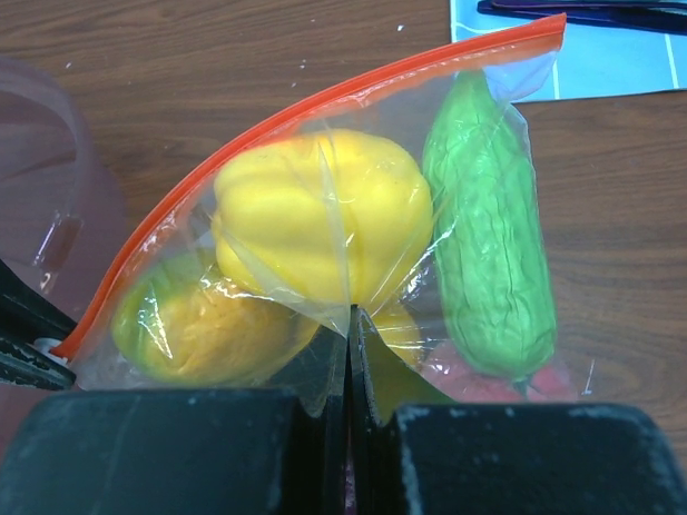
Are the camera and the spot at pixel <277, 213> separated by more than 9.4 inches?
No
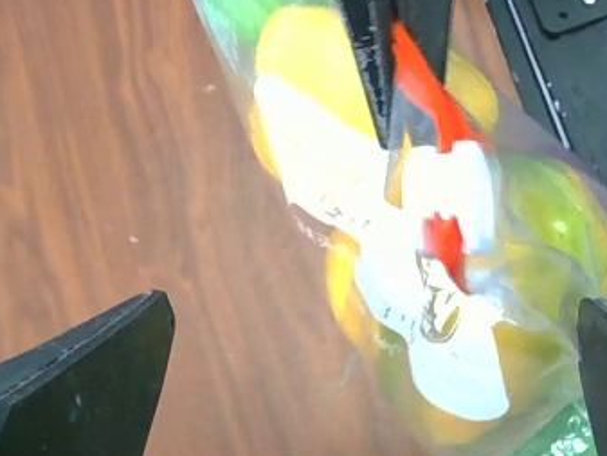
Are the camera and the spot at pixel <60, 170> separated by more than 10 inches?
Yes
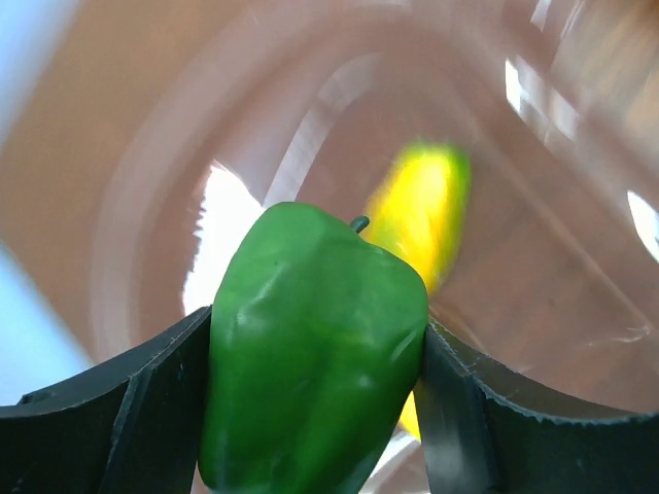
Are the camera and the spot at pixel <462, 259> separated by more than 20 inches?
No
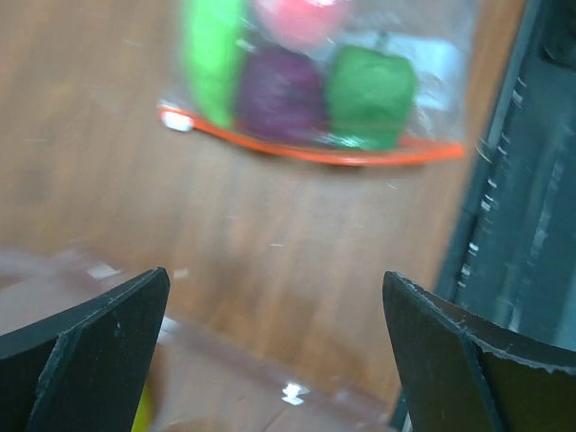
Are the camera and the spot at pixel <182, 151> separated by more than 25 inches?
No
